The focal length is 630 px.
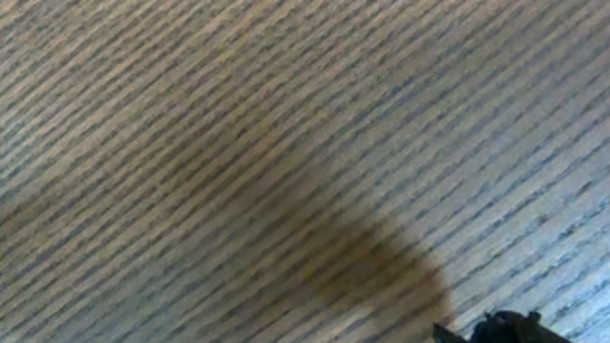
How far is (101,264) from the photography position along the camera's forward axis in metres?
0.107

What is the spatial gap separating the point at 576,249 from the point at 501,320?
24mm

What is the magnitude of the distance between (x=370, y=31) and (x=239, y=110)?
0.026 meters

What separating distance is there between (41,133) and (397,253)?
65 millimetres

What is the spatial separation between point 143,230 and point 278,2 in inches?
1.80

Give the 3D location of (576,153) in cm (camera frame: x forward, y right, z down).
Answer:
(11.4, 4.4, -0.3)

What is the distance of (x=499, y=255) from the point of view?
4.50 inches

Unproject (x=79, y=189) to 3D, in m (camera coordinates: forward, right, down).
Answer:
(0.106, -0.039, 0.003)

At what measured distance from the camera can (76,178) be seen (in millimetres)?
105

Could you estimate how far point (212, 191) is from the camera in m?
0.108

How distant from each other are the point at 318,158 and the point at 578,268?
0.046 meters

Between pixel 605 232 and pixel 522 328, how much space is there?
3.1 cm

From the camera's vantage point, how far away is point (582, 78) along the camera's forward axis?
0.369ft

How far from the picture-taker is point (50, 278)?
0.107 meters

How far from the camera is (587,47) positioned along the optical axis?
0.112m

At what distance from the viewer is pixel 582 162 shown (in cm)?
11.4

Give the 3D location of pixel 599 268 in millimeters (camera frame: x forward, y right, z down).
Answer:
(116, 48, 16)

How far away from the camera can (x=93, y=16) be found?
0.337 ft
